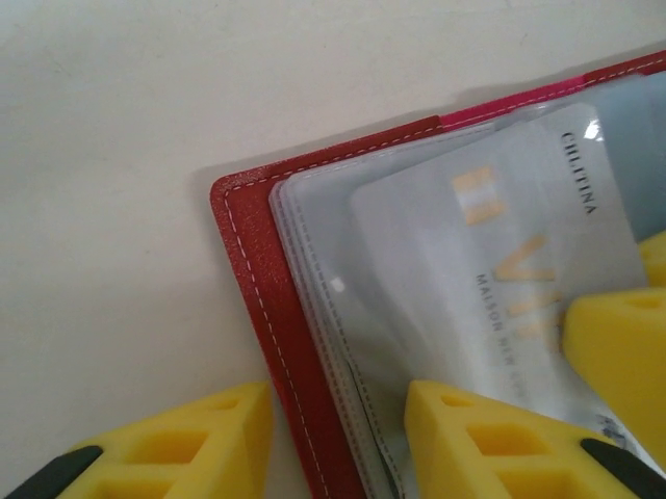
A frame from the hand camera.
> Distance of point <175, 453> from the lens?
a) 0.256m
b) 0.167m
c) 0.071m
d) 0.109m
c)
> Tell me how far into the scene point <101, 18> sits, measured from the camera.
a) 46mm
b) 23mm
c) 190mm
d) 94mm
d)
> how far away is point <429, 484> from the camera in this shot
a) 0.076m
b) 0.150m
a)
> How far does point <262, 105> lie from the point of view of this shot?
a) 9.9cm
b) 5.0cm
a)
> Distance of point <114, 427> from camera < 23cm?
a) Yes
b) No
a)
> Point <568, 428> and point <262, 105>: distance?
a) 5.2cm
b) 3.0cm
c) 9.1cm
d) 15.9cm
c)
